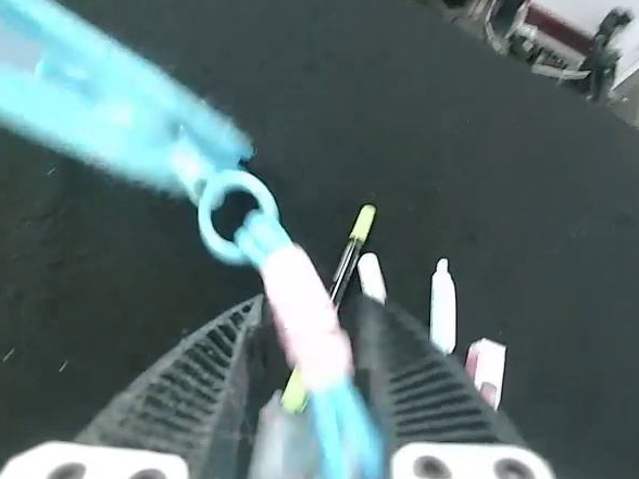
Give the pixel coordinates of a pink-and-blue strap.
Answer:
(303,310)

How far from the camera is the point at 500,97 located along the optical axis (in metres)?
0.40

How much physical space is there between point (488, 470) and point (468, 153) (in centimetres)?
32.1

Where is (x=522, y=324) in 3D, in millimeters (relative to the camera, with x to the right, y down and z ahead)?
(131, 55, 322)

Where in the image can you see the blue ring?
(235,216)

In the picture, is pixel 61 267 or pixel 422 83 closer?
pixel 61 267

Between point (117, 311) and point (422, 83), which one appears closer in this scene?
point (117, 311)

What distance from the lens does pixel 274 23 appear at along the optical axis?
1.238 ft

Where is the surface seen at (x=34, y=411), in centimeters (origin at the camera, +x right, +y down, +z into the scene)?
(-14.3, 8.6, 24.7)

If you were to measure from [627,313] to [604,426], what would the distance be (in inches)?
3.20

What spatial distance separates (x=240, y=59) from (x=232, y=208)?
12.2 centimetres

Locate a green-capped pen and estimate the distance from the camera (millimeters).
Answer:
[352,238], 307 millimeters

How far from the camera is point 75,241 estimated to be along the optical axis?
0.923 feet

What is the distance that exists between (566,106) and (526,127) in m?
0.05

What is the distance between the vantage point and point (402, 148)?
357 millimetres

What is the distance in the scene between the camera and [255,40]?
1.204ft

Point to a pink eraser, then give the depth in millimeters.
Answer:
(485, 368), 286 millimeters

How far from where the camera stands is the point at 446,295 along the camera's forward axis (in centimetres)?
31.4

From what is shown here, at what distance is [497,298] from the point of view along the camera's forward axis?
1.066 feet

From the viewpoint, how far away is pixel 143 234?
0.29m
